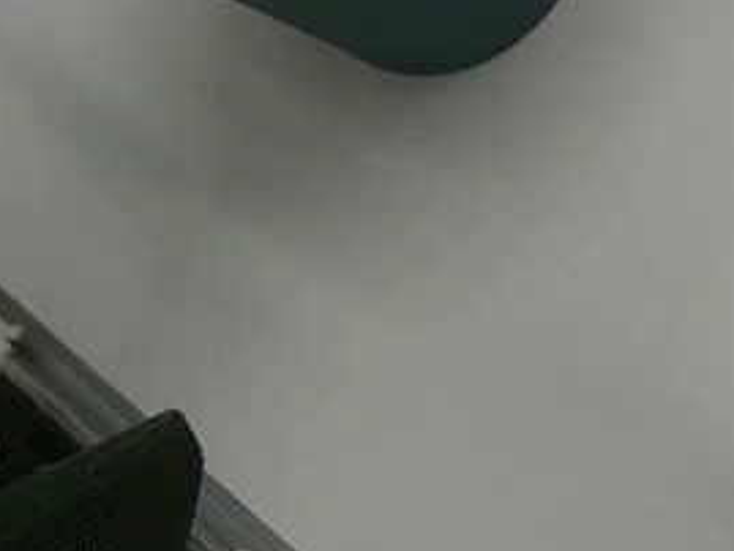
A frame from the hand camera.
(1) What's the distance to the surface at column 457, row 309 from the camera position, in mm? Roughly is fine. Number only.
Solution: 541
(2) Please tell me the depth of the surface at column 484, row 497 as seen from the camera. In mm, please. Roughly is fine. Number only.
Solution: 520
(3) If I'm looking through this camera, how far away is the surface at column 336, row 503, in mm? Roughly is fine. Number only.
Solution: 561
(4) Tell me the distance between the surface at column 9, row 178 and the surface at column 484, row 497. In mm, please. Roughly is fine. Number only.
Solution: 374
(5) Quick one: depth of the surface at column 124, row 249, in mm? Roughly is fine. Number only.
Solution: 656
(6) Estimate depth: the surface at column 623, row 156. In mm, please. Roughly is fine. Number only.
Solution: 507
(7) distance from the surface at column 336, row 503 to the surface at column 175, row 211, in mm? Roughly is fine. Number only.
Solution: 196
(8) What depth does the camera see the surface at column 175, row 211 at, in mm? Roughly is fine. Number only.
Solution: 641
